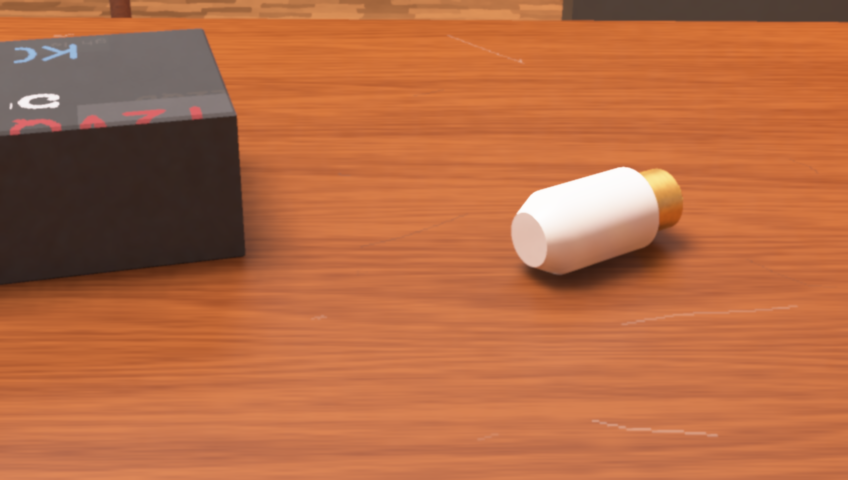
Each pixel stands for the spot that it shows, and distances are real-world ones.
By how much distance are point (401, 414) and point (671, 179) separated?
0.360 feet

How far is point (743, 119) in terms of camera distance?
40.1cm

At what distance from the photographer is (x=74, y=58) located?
322mm

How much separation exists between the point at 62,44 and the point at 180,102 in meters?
0.062

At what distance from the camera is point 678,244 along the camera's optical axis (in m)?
0.317

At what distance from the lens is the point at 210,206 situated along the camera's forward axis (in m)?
0.297

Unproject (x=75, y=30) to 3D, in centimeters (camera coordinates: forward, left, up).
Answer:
(47.9, 14.4, 8.6)

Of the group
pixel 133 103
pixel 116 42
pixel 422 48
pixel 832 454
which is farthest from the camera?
pixel 422 48

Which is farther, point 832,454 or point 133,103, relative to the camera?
point 133,103

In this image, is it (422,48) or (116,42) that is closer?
(116,42)

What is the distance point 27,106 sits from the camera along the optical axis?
0.947 feet

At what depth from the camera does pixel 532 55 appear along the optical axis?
460 mm

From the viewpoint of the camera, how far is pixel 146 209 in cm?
29.2

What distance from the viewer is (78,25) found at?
485 mm

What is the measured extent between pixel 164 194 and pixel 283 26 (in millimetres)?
212

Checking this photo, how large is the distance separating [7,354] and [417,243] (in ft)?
0.358

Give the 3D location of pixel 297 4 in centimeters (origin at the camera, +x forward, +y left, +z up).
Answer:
(285.9, 31.1, 58.0)

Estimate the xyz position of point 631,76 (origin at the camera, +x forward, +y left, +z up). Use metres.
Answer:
(0.439, -0.078, 0.062)

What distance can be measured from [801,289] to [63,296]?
18.5 cm

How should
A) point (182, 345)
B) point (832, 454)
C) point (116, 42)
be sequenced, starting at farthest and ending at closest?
point (116, 42)
point (182, 345)
point (832, 454)

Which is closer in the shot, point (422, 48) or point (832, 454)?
point (832, 454)

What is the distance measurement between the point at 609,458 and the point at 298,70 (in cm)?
24.8

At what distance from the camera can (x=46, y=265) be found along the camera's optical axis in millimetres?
291
